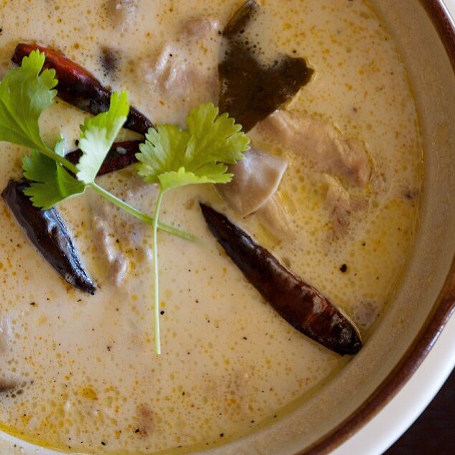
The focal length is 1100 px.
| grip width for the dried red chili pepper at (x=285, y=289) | 1.1 centimeters |
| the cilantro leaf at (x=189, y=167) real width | 2.5 centimeters |
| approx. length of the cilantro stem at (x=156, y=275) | 4.4 centimeters |
